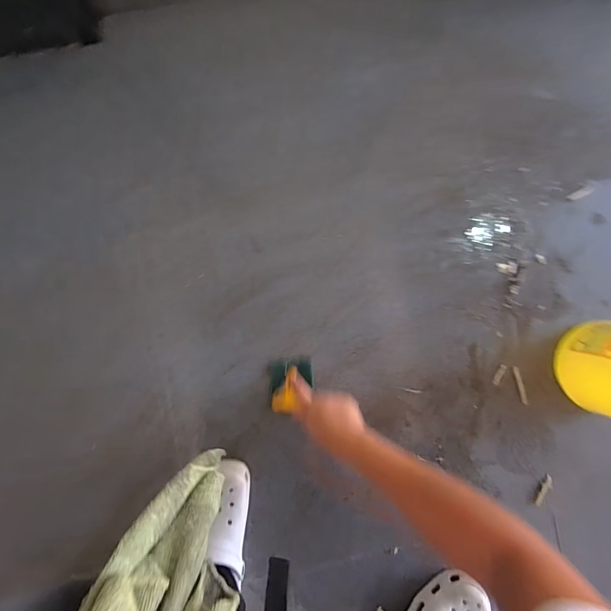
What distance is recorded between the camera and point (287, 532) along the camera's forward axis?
0.58 metres

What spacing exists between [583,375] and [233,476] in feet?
1.87

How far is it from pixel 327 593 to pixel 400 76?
35.24 inches

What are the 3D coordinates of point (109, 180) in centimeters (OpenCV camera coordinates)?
(-32.5, -20.7, 57.3)

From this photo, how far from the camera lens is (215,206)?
1.925ft

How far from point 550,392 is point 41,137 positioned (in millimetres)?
943

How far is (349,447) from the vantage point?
1.500 ft

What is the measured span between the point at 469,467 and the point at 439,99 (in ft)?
2.07

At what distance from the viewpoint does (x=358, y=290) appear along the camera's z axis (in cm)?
58.6

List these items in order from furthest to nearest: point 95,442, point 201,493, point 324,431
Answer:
1. point 95,442
2. point 324,431
3. point 201,493

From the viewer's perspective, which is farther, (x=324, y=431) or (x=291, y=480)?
(x=291, y=480)

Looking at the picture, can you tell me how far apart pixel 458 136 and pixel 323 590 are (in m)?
0.81

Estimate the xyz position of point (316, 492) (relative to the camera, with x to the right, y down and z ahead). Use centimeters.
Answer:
(1.9, 32.1, 59.2)

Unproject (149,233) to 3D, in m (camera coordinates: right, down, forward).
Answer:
(-0.260, -0.120, 0.577)

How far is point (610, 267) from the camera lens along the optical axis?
591 millimetres

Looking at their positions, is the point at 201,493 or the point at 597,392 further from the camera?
the point at 597,392

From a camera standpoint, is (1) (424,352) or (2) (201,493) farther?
(1) (424,352)

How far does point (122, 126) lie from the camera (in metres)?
0.57

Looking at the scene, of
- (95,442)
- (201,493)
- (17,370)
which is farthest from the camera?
(17,370)

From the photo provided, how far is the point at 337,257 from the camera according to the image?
1.919 ft

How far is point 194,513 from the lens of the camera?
12.25 inches

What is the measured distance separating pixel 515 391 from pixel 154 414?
0.61m

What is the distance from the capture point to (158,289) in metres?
0.58
